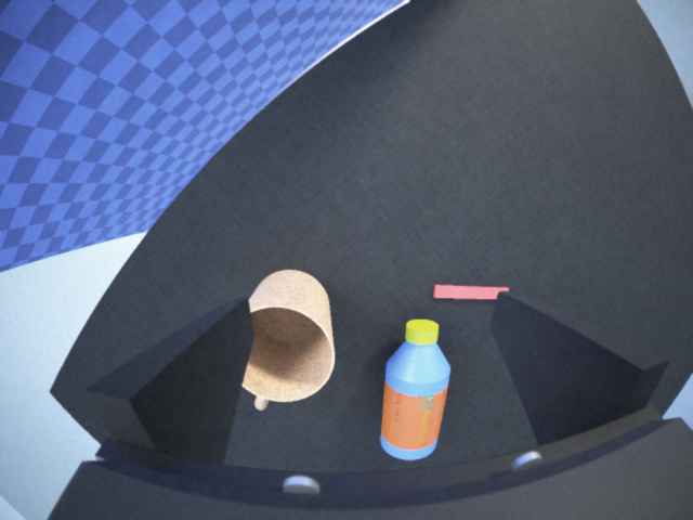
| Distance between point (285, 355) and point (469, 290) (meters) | 0.193 meters |
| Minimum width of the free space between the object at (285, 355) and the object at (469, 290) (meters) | 0.104 meters |
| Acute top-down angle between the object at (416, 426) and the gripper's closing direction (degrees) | 89° |
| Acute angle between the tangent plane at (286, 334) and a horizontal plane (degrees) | 0° |
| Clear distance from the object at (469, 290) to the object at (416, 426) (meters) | 0.026 meters |
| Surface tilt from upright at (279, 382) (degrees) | 0° |
